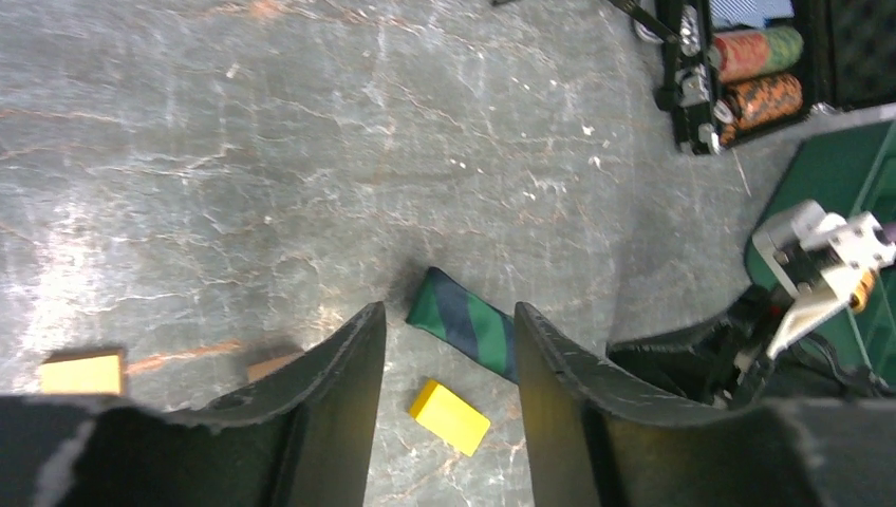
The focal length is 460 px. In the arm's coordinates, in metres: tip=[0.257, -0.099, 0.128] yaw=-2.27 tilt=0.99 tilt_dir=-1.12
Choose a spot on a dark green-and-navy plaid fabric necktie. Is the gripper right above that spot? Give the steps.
Dark green-and-navy plaid fabric necktie: at (449, 312)
Where the gripper would land: (336, 287)
Gap right in the picture: about 0.056 m
Gap up in the picture: about -0.015 m
Picture right, in the arm's axes = (cos(yaw), sin(yaw)) = (cos(-2.27), sin(-2.27)) = (-0.644, -0.765)
Picture up, in the arm's axes = (-sin(yaw), cos(yaw)) = (0.765, -0.644)
Move = gap right * picture right + gap up * picture up = 0.056 * (-0.644, -0.765) + (-0.015) * (0.765, -0.644) = (-0.048, -0.033) m
Target = tip + move = (0.257, -0.099) + (-0.048, -0.033) = (0.209, -0.132) m
Distance to move = sqrt((-0.048)^2 + (-0.033)^2) = 0.058 m
Lined up (within 0.02 m)? 0.058 >= 0.02, so no
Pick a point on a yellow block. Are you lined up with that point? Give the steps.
Yellow block: at (443, 412)
Where the gripper would land: (336, 287)
Gap right in the picture: about 0.060 m
Gap up in the picture: about -0.078 m
Picture right, in the arm's axes = (cos(yaw), sin(yaw)) = (cos(-2.27), sin(-2.27)) = (-0.644, -0.765)
Picture up, in the arm's axes = (-sin(yaw), cos(yaw)) = (0.765, -0.644)
Move = gap right * picture right + gap up * picture up = 0.060 * (-0.644, -0.765) + (-0.078) * (0.765, -0.644) = (-0.098, 0.004) m
Target = tip + move = (0.257, -0.099) + (-0.098, 0.004) = (0.159, -0.095) m
Distance to move = sqrt((-0.098)^2 + 0.004^2) = 0.098 m
Lined up (within 0.02 m)? 0.098 >= 0.02, so no
